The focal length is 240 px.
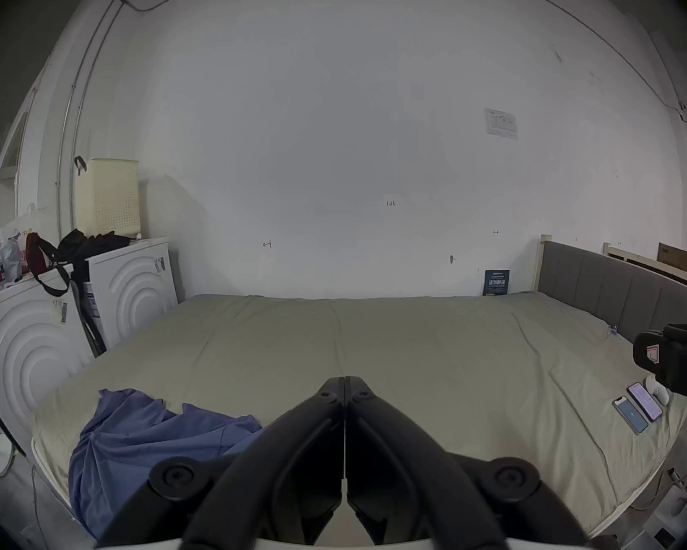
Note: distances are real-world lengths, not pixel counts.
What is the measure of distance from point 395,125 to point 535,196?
94.5cm

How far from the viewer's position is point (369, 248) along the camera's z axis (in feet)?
4.010

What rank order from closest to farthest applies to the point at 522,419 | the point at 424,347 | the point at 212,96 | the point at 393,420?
the point at 393,420 → the point at 522,419 → the point at 424,347 → the point at 212,96

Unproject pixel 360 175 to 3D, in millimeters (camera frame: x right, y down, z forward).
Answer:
(83, -502, 1129)

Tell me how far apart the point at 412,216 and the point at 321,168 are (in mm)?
527

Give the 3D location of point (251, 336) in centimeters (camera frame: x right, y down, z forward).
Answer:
(-32.8, 21.9, 79.5)

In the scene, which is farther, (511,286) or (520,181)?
(511,286)

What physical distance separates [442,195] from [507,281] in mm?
666

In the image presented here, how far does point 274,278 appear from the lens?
1283 millimetres

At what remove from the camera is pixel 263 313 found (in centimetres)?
99.3

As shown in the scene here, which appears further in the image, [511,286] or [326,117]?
[511,286]

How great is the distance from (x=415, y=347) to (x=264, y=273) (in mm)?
902

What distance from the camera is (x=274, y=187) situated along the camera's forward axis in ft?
3.807

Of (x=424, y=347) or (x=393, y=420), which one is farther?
(x=424, y=347)

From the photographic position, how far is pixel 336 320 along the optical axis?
3.051ft

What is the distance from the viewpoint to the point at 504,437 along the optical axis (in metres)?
0.342

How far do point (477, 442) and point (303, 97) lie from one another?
152.0 cm

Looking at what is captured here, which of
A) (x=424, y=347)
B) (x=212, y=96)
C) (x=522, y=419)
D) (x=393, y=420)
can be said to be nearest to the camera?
(x=393, y=420)

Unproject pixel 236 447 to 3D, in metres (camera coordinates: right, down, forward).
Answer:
(-0.200, 0.322, 0.340)

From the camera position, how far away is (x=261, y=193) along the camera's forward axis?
3.840ft

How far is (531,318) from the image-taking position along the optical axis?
815 mm

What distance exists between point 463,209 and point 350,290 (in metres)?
0.759

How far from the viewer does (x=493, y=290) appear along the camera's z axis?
1245 millimetres
